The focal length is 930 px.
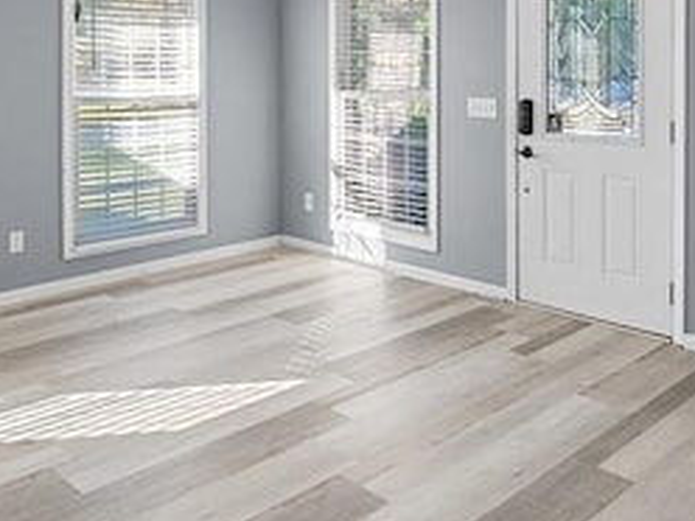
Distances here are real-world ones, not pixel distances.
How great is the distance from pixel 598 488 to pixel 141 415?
5.87 feet

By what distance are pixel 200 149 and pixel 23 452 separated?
3298 millimetres

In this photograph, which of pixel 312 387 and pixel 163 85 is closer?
pixel 312 387

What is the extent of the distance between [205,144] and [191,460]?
3.44 meters

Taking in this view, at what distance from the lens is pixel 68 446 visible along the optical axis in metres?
3.45

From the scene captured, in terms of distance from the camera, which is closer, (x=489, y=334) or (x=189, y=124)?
(x=489, y=334)

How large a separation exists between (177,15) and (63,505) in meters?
3.95

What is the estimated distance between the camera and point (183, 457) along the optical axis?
3.34 m

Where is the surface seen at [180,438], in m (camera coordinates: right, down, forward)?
(-0.61, 0.66, 3.52)

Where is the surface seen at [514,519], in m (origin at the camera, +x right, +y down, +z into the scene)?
(0.51, 0.78, 2.83)

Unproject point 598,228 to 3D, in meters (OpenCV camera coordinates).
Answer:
(1.32, -0.17, 4.83)

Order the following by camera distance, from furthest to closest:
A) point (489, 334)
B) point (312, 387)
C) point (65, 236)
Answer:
point (65, 236)
point (489, 334)
point (312, 387)

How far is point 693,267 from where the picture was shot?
441cm

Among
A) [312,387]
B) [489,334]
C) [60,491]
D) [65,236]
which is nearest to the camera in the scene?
[60,491]

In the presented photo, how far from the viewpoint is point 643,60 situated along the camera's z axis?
449cm

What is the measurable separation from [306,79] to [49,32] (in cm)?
180

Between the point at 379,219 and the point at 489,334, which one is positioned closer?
the point at 489,334

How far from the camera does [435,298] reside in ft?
18.0

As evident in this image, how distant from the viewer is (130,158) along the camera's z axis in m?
6.05

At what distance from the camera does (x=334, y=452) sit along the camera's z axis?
3351mm

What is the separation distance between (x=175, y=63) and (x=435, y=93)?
70.2 inches

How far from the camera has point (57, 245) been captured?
5.74m

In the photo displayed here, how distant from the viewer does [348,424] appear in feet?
11.8
